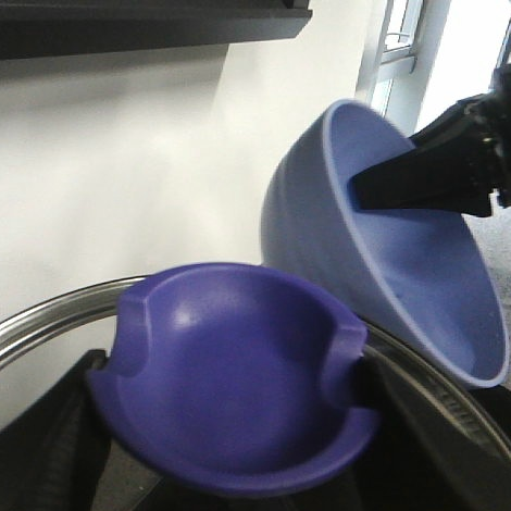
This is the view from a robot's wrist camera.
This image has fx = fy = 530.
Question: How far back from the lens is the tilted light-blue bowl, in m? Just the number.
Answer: 0.311

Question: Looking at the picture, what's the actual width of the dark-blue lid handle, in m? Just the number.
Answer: 0.056

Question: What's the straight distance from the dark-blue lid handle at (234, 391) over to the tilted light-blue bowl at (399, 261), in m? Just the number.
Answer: 0.220

